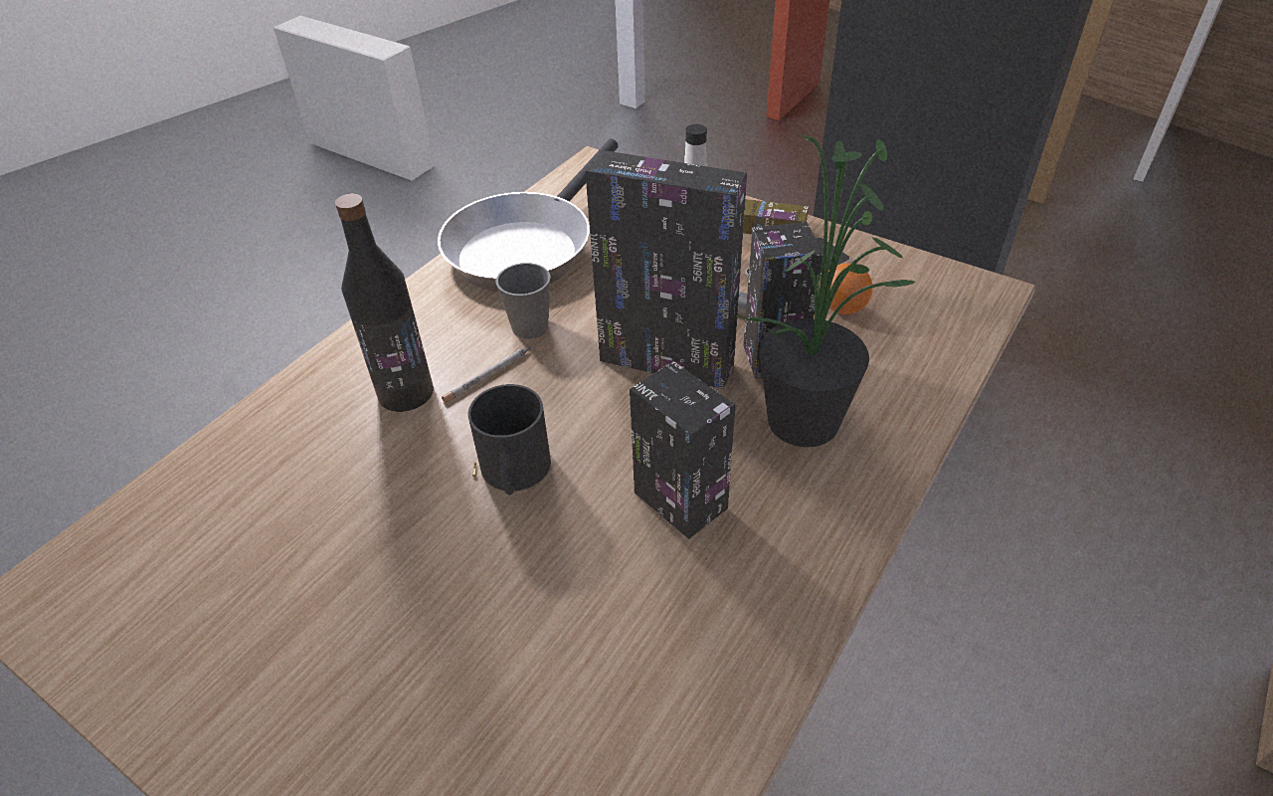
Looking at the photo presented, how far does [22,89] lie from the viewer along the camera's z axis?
330.9cm

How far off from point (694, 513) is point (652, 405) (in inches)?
5.82

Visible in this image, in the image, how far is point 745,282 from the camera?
53.06 inches

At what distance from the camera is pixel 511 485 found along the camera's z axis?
3.390ft

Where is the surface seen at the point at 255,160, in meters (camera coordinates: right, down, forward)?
(-1.503, -0.935, 3.432)

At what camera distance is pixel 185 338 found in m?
2.66

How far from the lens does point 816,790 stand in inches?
65.15

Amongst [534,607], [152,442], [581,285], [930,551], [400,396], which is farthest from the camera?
[152,442]

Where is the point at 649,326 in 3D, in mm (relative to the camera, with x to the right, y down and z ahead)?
(18, -94, 1148)

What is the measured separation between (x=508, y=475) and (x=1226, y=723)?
160.3 centimetres

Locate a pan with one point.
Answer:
[517, 232]

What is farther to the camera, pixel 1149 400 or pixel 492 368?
pixel 1149 400

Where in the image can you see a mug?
(514, 451)

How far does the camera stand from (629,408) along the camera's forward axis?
115.9cm

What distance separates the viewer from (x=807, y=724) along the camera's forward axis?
5.730 feet

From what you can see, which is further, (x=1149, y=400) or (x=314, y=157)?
(x=314, y=157)

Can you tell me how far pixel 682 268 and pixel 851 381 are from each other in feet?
0.80

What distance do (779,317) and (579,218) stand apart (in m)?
0.45

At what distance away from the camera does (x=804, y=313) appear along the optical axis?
1122 mm
